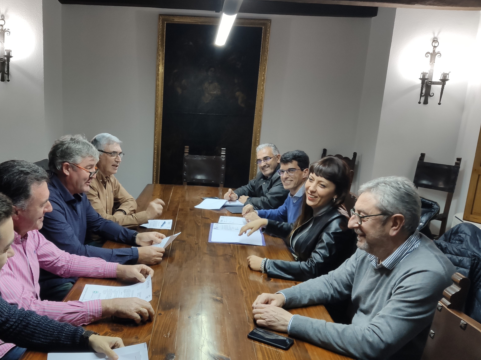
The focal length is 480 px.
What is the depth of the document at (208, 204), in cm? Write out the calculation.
Edge pixels: (194, 206), (226, 200)
Real size: about 26.3 cm
Size in pixels = sqrt((226 - 194)^2 + (206 - 200)^2) = 33 px
Distance = focal length * real size / size in pixels = 480 * 26.3 / 33 = 382.5 cm
